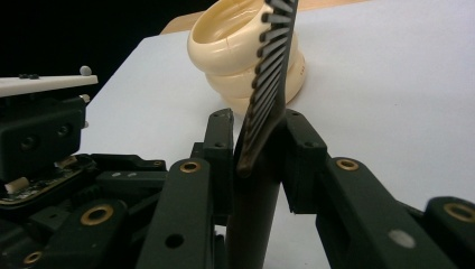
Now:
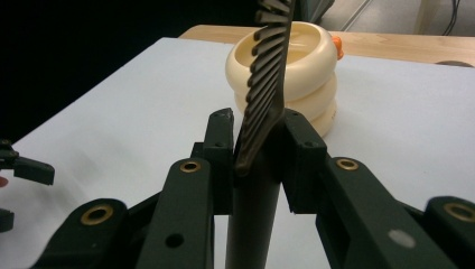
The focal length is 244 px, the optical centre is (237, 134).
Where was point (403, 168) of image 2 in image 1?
[374, 106]
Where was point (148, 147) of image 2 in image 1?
[145, 141]
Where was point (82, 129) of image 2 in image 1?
[87, 139]
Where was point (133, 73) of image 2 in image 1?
[123, 78]
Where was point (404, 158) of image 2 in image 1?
[374, 97]
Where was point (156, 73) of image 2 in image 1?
[143, 73]
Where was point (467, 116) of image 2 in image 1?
[433, 41]
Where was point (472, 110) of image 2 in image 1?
[437, 34]
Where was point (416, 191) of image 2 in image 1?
[386, 124]
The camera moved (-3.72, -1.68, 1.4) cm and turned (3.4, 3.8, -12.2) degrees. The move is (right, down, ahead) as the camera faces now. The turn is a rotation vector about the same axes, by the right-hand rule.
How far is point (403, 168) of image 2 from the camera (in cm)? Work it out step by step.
Match in image 1: (374, 106)
Lens distortion: small
Corrected for the turn = (374, 106) rotated by (-3.4, -3.8, 12.2) degrees = (355, 148)
Shift in x = 355 - 403 = -48 px
Pixels from centre = 355 - 237 = 118 px
Depth = (focal length × move right - pixels from centre × move ahead) / shift = (244 × (-3.72) - 118 × 1.4) / (-48) = (-907.68 - 165.2) / (-48) = -1072.88 / (-48) = 22.4 cm
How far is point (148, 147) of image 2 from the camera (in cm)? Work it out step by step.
Match in image 1: (145, 141)
Lens distortion: small
Corrected for the turn = (145, 141) rotated by (-3.4, -3.8, 12.2) degrees = (125, 134)
Shift in x = 125 - 148 = -23 px
Pixels from centre = 125 - 237 = -112 px
Depth = (focal length × move right - pixels from centre × move ahead) / shift = (244 × (-3.72) - (-112) × 1.4) / (-23) = (-907.68 - (-156.8)) / (-23) = -750.88 / (-23) = 32.6 cm
